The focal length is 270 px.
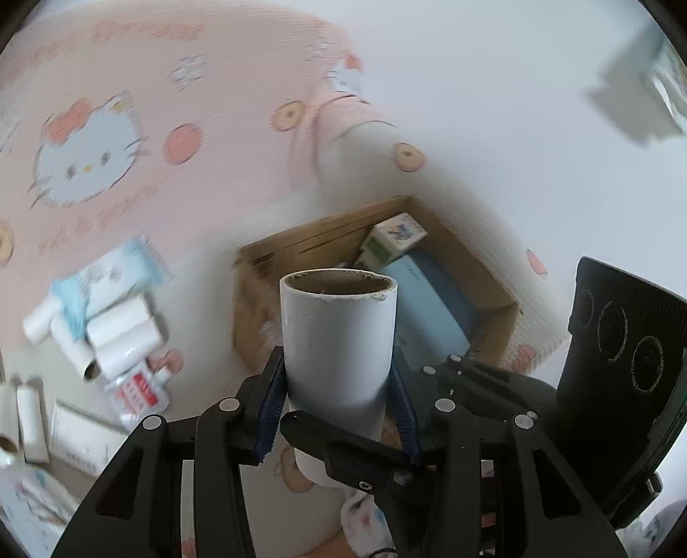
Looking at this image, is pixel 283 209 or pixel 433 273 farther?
pixel 283 209

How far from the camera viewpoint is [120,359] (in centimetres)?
24.0

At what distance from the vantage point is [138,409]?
0.765 feet

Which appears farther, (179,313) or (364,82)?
(364,82)

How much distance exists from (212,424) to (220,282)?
360mm

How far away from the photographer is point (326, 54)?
400mm

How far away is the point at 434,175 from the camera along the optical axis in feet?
1.245

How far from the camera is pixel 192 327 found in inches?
13.13

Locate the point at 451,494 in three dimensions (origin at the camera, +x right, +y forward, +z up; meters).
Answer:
(0.025, 0.045, -0.049)

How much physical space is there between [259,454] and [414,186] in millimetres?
395

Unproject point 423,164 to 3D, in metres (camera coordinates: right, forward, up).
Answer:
(0.125, 0.386, 0.178)

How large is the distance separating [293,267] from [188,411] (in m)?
0.223

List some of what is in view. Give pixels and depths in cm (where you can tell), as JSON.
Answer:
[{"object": "small carton", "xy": [391, 241], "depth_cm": 33.5}, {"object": "open cardboard box", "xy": [301, 245], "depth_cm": 27.8}, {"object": "notepad", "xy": [80, 432]}, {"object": "brown cardboard core", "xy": [337, 344], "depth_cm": 9.3}, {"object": "blue wipes pack", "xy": [107, 277], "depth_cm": 26.3}, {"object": "red-and-white pouch", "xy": [138, 387], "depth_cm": 24.8}]

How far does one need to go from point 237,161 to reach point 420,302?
15.50 inches

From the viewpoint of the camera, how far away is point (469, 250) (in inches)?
14.07

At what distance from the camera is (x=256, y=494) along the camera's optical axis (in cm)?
23.6

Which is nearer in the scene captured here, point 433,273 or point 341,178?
point 433,273

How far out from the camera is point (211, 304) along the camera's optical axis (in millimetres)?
366
